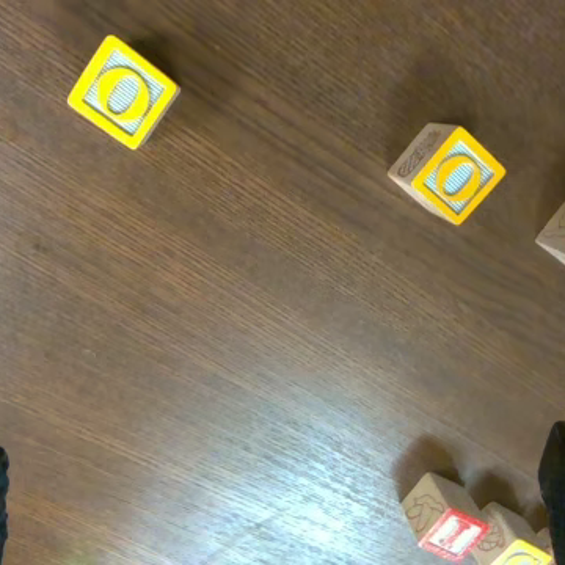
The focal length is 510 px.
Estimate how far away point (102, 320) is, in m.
0.253
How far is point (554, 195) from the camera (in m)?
0.251
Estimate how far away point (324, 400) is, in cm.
27.8
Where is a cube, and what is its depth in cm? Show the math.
Position in the image: (448, 171)
Opposite edges: (412, 140), (480, 201)
Size in the image = √((480 - 412)² + (201 - 140)²) = 91 px
Physical size ≈ 4.1 cm
Depth = focal length × physical size / size in the image = 510 × 4.1 / 91 = 23.0 cm
